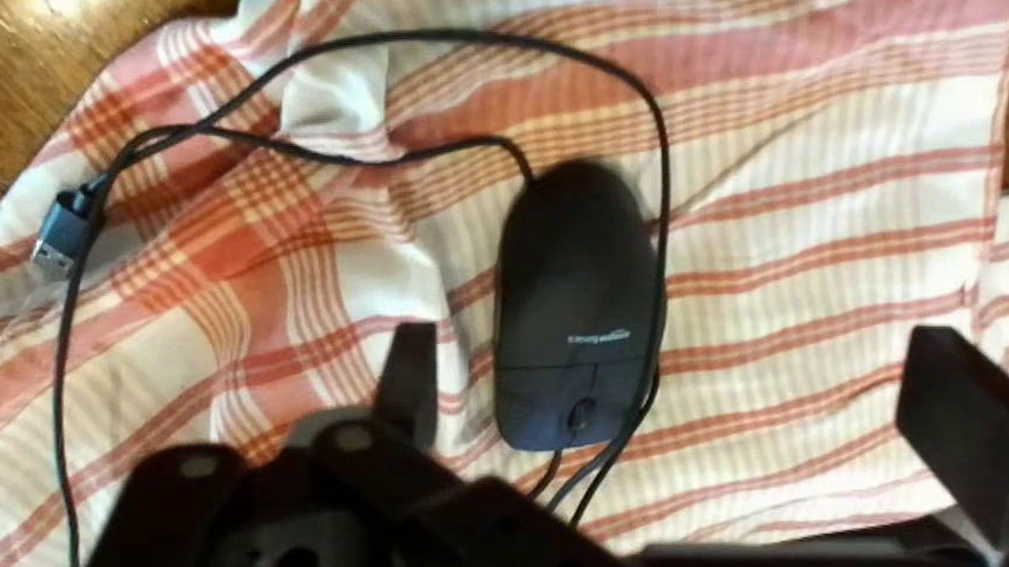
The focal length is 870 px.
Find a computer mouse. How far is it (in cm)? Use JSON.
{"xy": [572, 345], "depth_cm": 28.6}
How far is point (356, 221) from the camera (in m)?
0.269
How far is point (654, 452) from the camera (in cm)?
33.7
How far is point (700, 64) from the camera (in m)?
0.277
